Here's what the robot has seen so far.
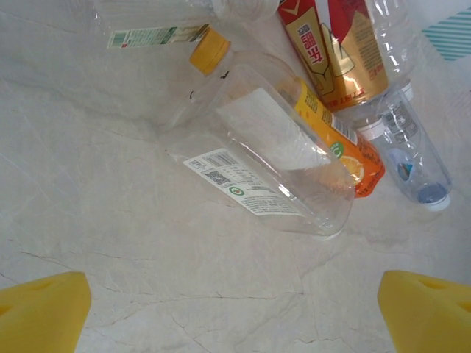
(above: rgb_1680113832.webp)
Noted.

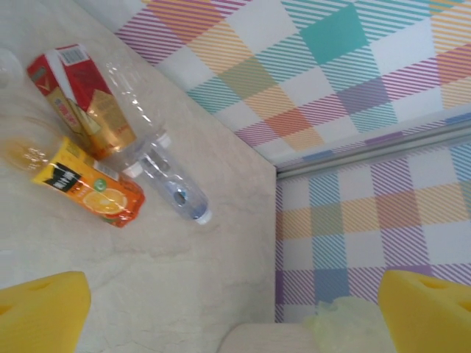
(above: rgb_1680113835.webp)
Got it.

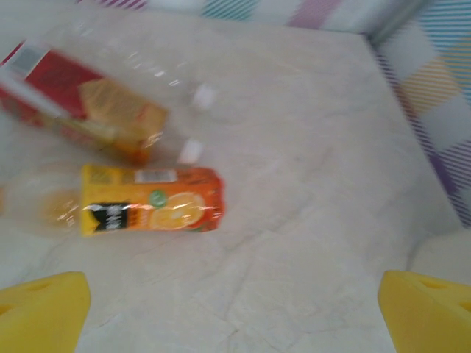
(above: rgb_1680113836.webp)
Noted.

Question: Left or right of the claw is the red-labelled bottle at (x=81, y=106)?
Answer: Left

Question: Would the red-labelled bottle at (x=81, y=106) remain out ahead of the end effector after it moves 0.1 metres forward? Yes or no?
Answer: Yes

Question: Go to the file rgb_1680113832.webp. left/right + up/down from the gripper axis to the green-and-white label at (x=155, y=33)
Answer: 0.052 metres to the left / 0.075 metres up

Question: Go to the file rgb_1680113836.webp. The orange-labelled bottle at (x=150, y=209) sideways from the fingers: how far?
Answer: 0.069 metres to the left

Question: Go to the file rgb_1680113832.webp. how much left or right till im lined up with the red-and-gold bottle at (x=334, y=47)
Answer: 0.095 metres to the right

